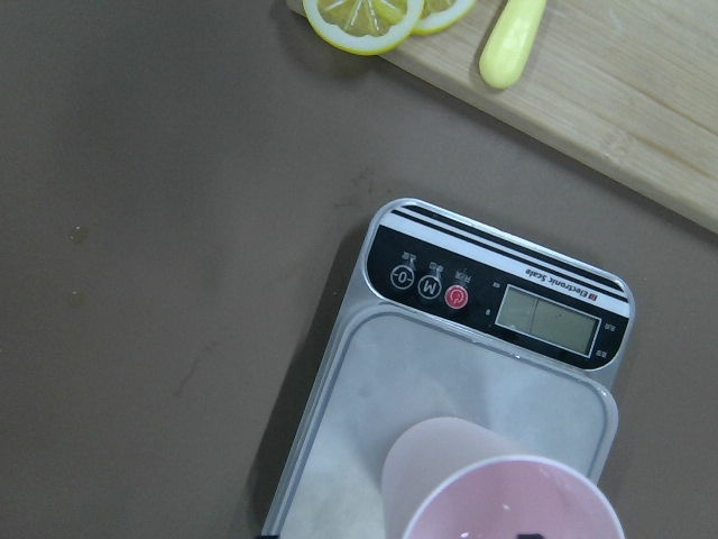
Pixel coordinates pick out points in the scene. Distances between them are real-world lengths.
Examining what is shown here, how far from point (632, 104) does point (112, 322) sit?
0.955 ft

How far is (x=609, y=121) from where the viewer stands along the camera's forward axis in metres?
0.274

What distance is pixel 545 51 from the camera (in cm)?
26.9

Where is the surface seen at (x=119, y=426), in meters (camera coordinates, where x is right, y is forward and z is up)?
(-0.121, 0.262, -0.077)

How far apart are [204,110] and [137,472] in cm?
18.6

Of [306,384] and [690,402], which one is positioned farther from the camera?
[690,402]

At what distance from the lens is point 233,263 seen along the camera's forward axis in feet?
0.878

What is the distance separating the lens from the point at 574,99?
0.892ft

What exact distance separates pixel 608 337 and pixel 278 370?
173 millimetres

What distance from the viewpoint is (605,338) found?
272 mm

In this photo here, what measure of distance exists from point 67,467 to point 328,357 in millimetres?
143

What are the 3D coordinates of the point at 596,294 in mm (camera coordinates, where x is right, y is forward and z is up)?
(123, 272, -12)

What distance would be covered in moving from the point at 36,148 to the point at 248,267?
0.117 meters

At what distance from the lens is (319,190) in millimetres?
272

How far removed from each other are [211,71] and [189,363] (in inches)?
5.84

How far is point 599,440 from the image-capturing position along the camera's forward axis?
0.840ft

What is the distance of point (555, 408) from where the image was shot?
25.3 centimetres

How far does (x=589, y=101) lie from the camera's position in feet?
0.895

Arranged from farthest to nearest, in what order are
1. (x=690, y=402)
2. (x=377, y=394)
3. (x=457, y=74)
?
(x=690, y=402)
(x=457, y=74)
(x=377, y=394)

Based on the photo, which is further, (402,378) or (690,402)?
(690,402)

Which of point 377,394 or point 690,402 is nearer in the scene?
point 377,394

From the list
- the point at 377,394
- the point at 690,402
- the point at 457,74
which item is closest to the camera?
the point at 377,394

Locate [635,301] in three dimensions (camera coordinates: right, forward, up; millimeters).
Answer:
(156, 295, -16)
